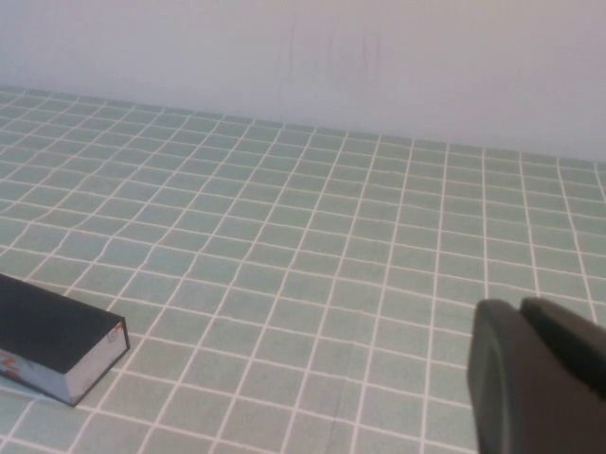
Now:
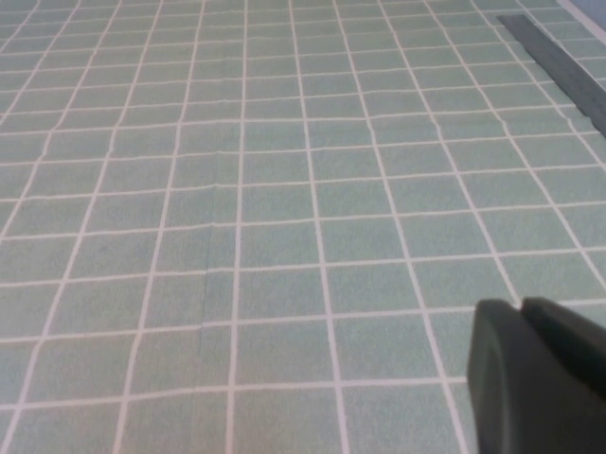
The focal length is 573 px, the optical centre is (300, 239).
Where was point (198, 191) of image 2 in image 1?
[339, 344]
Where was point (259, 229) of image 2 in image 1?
[380, 392]
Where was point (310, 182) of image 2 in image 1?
[427, 359]
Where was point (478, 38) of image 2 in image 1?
[605, 250]
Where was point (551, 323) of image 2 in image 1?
on the gripper
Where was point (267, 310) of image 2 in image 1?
out of view
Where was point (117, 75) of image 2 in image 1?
[296, 217]
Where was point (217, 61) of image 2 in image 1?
[375, 221]
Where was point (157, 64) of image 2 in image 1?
[328, 214]
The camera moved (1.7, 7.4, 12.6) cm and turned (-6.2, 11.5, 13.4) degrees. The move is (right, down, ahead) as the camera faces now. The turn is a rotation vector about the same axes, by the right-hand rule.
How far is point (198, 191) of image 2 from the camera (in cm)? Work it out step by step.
Same point in image 1: (339, 344)
Lens distortion: small
With the camera's turn undone = (339, 344) rotated by (6.2, -11.5, -13.4) degrees = (241, 283)
Shift in y = 283 − 191 = 92 px
Pixels from centre = 283 − 239 = 44 px
Depth = (focal length × move down − pixels from centre × move ahead) / shift = (573 × 7.4 − 44 × 12.6) / 92 = (4240.2 − 554.4) / 92 = 3685.8 / 92 = 40.1 cm
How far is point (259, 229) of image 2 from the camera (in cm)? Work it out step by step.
Same point in image 1: (380, 392)
Lens distortion: small
With the camera's turn undone = (380, 392) rotated by (6.2, -11.5, -13.4) degrees = (290, 317)
Shift in y = 317 − 229 = 88 px
Pixels from centre = 317 − 239 = 78 px
Depth = (focal length × move down − pixels from centre × move ahead) / shift = (573 × 7.4 − 78 × 12.6) / 88 = (4240.2 − 982.8) / 88 = 3257.4 / 88 = 37.0 cm
